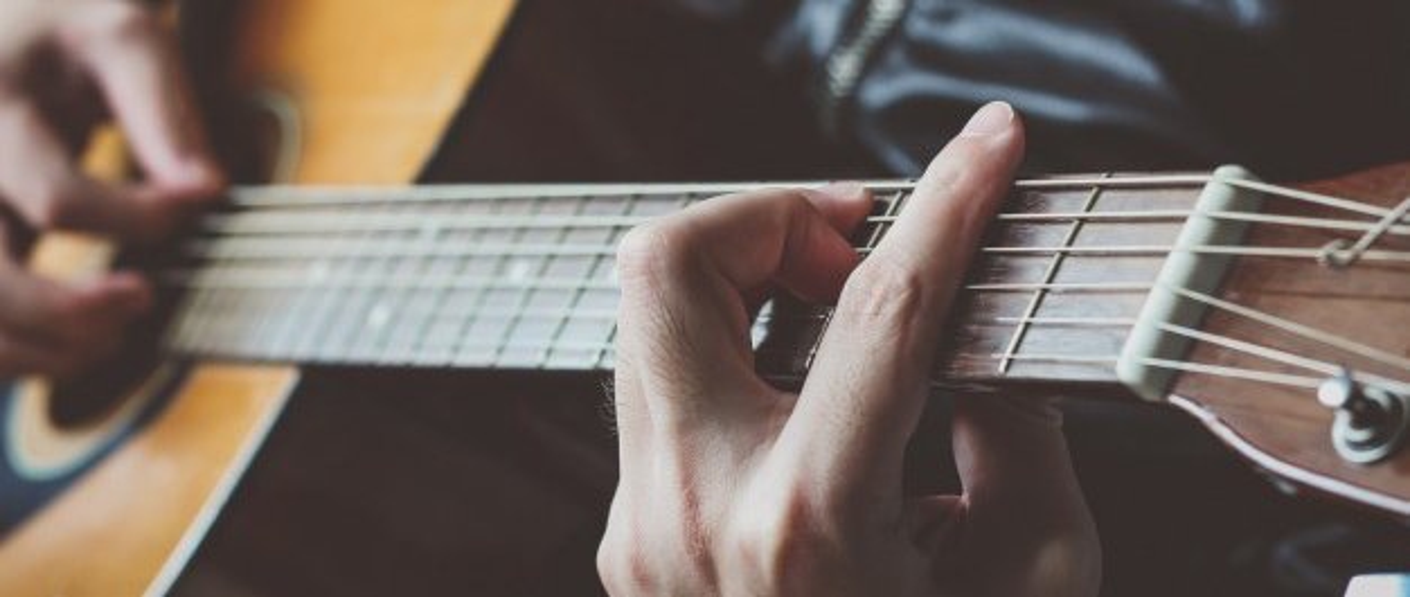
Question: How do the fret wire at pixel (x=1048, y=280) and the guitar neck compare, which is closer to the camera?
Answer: The fret wire.

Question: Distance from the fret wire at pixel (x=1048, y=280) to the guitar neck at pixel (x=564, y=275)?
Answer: 14.1 centimetres.

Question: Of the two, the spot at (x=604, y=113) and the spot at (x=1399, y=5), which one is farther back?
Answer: The spot at (x=604, y=113).

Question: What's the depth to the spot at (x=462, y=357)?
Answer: 52.4 centimetres.

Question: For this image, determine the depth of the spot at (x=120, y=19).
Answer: 67.0 centimetres.

